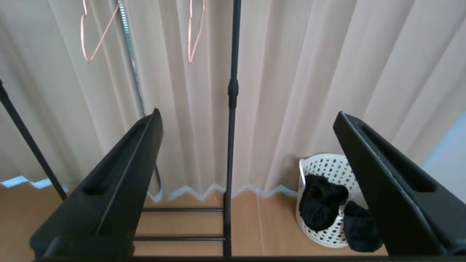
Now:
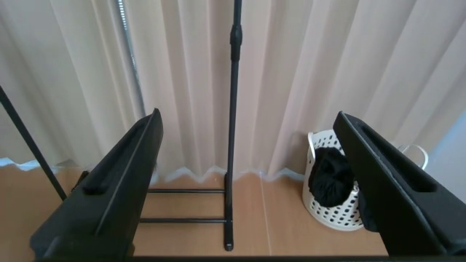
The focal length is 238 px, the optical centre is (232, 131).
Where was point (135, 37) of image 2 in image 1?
[142, 80]
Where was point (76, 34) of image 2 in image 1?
[89, 77]
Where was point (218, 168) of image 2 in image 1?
[217, 186]
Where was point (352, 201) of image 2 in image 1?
[338, 224]
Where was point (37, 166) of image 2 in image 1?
[48, 184]
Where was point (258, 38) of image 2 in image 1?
[253, 78]
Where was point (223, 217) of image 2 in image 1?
[222, 236]
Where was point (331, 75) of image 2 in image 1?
[320, 109]
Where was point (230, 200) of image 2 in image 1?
[228, 219]
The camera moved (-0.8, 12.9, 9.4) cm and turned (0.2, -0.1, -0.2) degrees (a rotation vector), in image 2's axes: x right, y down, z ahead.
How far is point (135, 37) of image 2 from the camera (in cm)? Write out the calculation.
Match in image 1: (142, 80)
Lens distortion: small
With the camera's turn undone = (142, 80) rotated by (-0.2, 0.1, 0.2) degrees = (143, 81)
Shift in y = 81 − 37 = 44 px
Pixels from centre = 81 − 131 = -50 px
Depth = (focal length × move down − pixels from centre × move ahead) ÷ shift = (238 × 12.9 − (-50) × 9.4) ÷ 44 = (3070.2 − (-470)) ÷ 44 = 3540.2 ÷ 44 = 80.5 cm
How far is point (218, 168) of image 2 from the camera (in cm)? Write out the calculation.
Match in image 1: (217, 186)
Lens distortion: small
With the camera's turn undone = (217, 186) rotated by (-0.2, 0.1, 0.2) degrees = (217, 187)
Shift in y = 187 − 168 = 19 px
Pixels from centre = 187 − 131 = 56 px
Depth = (focal length × move down − pixels from centre × move ahead) ÷ shift = (238 × 12.9 − 56 × 9.4) ÷ 19 = (3070.2 − 526.4) ÷ 19 = 2543.8 ÷ 19 = 133.9 cm
